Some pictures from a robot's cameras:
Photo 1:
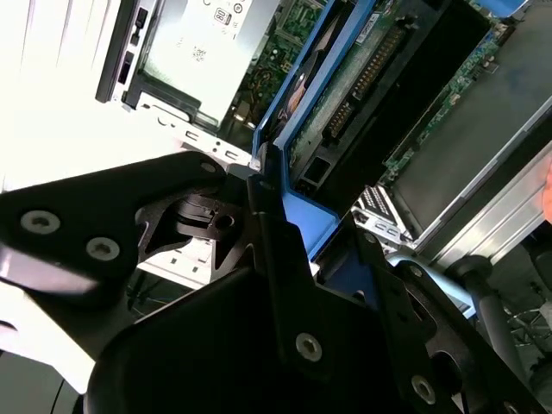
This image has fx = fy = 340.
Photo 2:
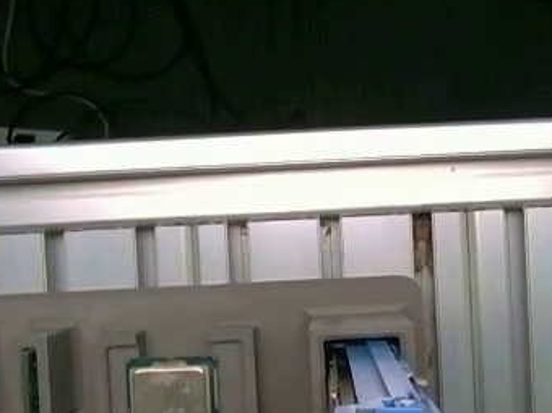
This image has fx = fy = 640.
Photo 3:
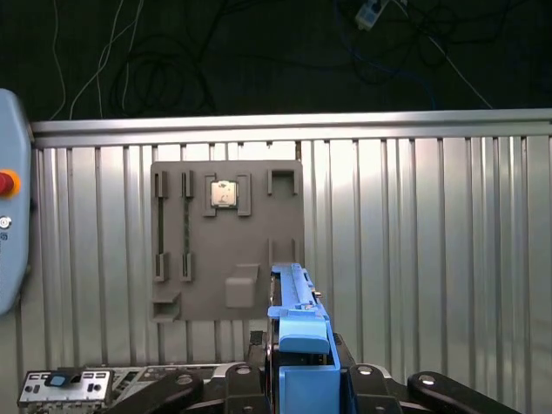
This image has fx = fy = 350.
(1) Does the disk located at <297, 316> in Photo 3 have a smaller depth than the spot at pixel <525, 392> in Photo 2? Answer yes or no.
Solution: yes
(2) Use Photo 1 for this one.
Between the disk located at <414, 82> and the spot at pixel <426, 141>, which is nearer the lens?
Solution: disk located at <414, 82>
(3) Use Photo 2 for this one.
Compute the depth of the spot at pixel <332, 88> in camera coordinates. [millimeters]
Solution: 1108
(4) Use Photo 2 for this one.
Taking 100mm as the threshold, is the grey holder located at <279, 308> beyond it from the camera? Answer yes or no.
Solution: yes
